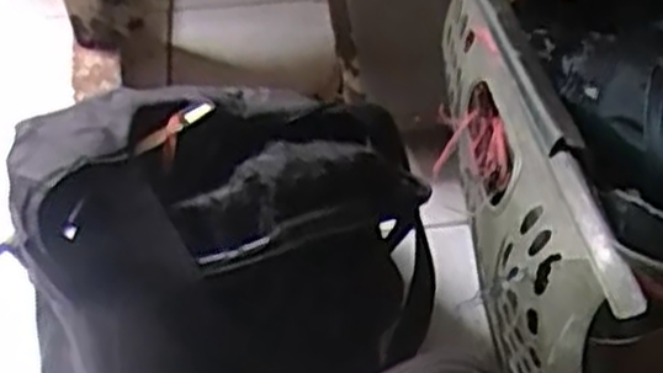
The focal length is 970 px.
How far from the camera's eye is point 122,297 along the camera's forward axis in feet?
2.028

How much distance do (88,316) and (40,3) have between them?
633 millimetres

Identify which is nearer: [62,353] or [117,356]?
[117,356]

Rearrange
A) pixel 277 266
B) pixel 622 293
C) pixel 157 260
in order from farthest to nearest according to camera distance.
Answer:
pixel 277 266
pixel 157 260
pixel 622 293

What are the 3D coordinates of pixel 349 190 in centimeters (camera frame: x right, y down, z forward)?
(1.2, 0.3, 62.3)

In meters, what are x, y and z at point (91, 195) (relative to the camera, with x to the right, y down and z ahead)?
(-0.146, 0.006, 0.621)

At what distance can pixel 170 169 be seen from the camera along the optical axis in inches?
25.11

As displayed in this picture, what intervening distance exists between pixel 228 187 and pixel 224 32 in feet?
1.815

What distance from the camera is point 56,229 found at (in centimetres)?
60.4

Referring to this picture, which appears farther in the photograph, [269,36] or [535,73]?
[269,36]

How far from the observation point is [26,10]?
3.871ft

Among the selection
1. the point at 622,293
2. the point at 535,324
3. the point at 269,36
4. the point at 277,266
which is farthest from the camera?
the point at 269,36

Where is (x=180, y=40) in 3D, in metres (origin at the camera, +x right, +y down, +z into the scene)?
(-0.166, -0.162, 1.128)

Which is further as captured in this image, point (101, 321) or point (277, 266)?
point (277, 266)

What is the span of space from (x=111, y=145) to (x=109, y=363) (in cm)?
13.9

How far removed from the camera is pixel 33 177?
0.608 m

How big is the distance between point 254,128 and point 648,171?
1.026ft

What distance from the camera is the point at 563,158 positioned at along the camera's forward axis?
456 mm

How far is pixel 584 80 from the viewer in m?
0.469

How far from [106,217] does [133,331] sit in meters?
0.074

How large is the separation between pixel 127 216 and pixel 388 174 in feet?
0.559

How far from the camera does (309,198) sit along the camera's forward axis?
61.6 cm

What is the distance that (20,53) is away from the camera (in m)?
1.207
